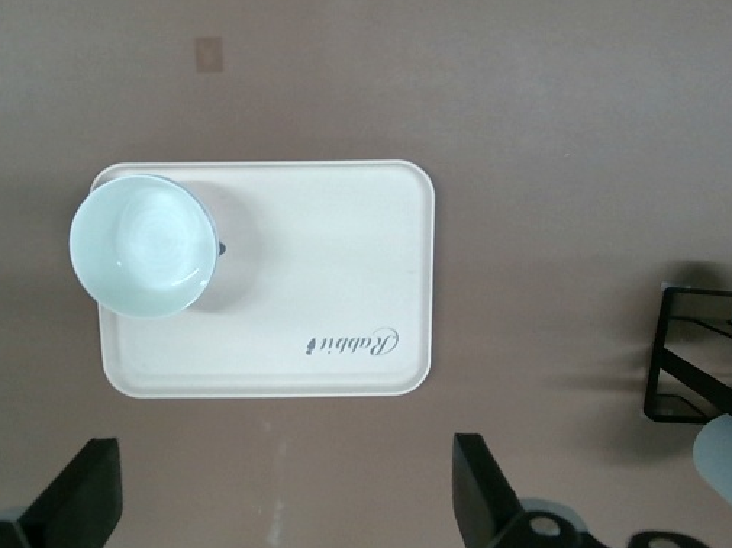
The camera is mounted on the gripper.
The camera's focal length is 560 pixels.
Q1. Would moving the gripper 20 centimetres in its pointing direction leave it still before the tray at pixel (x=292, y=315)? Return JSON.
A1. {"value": true}

